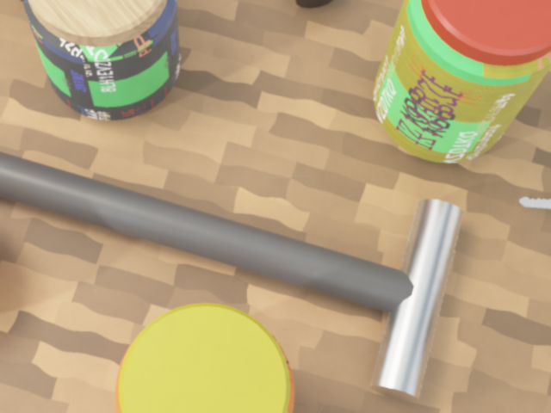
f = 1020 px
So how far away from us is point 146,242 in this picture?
0.585 m
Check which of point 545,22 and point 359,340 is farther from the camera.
point 359,340
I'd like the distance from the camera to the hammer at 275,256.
0.561 m
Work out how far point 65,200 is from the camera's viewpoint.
0.565 m
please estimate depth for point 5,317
0.566 m
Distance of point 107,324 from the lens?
0.569 m
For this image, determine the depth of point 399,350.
0.549 m
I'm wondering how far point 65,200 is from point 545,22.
0.270 m
